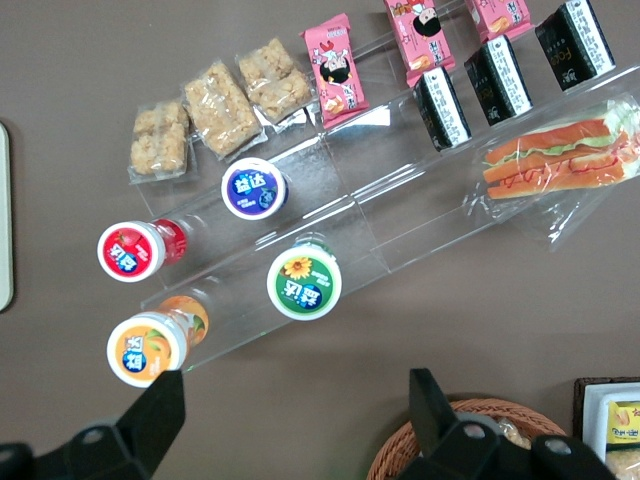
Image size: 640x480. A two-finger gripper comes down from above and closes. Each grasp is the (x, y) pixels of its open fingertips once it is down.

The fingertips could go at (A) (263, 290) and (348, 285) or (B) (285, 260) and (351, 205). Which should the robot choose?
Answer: A

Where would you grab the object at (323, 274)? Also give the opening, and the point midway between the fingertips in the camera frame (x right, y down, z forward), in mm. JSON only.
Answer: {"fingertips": [[261, 261], [351, 290]], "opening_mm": 75, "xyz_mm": [-14, 29, 312]}

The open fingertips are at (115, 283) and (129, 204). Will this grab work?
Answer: Yes

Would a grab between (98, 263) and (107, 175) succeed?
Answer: No

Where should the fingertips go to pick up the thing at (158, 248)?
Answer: [[134, 211], [153, 286]]

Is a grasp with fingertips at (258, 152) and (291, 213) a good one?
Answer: Yes

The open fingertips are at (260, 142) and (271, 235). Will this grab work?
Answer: No

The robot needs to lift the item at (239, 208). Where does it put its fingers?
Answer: [[248, 228], [268, 152]]

